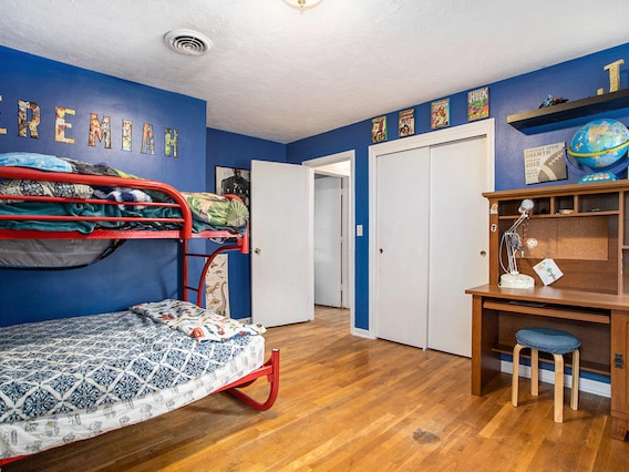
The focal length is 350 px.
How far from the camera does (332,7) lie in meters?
1.87

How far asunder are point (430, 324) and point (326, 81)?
237 centimetres

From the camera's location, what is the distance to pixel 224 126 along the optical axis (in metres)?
3.98

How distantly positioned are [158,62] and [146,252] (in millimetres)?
1440

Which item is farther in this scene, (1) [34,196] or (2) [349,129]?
(2) [349,129]

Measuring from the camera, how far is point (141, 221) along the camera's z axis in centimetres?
176

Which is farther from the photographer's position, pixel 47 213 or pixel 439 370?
pixel 439 370

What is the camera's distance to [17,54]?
2.40 meters

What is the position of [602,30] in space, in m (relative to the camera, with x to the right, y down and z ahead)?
(1.76, -1.25, 2.06)

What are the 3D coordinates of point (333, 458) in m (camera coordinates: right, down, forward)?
(0.10, 1.09, 1.71)

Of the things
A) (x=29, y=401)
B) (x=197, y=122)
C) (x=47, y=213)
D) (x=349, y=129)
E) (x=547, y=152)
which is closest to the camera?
(x=29, y=401)

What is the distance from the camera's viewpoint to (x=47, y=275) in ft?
8.12

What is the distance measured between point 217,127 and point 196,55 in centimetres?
164

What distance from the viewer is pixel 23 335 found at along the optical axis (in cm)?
203

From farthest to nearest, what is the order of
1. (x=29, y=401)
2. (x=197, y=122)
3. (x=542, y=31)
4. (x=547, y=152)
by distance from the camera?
(x=197, y=122), (x=547, y=152), (x=542, y=31), (x=29, y=401)

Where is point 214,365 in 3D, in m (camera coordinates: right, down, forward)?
(-0.51, 0.66, 1.78)

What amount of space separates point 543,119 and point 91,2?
2862 mm

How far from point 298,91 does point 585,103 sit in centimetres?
207

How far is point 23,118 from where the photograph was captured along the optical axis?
2417mm

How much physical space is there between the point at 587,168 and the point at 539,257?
694mm

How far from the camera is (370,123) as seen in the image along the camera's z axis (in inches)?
145

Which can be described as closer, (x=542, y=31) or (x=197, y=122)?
(x=542, y=31)

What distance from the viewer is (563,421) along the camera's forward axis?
78.5 inches
